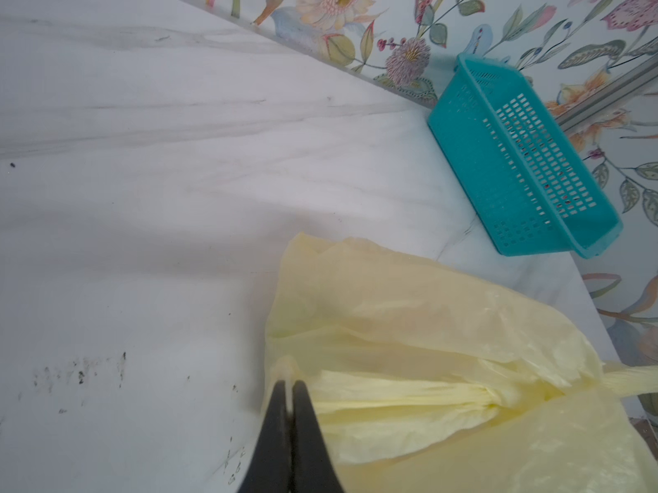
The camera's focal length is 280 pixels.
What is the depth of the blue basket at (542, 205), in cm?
40.4
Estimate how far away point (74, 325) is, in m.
0.197
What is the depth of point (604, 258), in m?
0.607
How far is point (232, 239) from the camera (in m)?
0.271
